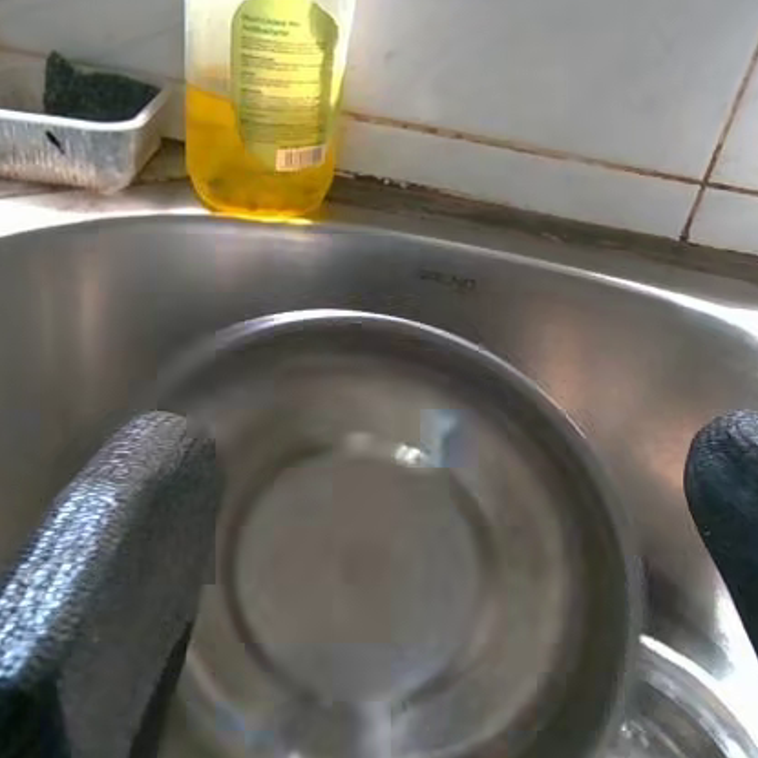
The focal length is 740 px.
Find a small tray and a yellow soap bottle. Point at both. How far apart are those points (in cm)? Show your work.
Small tray: at (15, 141), depth ≈ 33.3 cm
Yellow soap bottle: at (267, 4), depth ≈ 30.0 cm
Offset across the image ≈ 12.8 cm
Depth offset = 33.3 - 30.0 = 3.3 cm
Straight-line distance = sqrt(offset across the image^2 + depth offset^2) = sqrt(12.8^2 + 3.3^2) = 13.2 cm
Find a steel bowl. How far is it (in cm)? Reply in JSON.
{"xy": [417, 634], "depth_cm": 19.2}
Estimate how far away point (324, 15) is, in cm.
30.9
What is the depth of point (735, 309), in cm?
35.3
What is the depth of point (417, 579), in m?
0.196
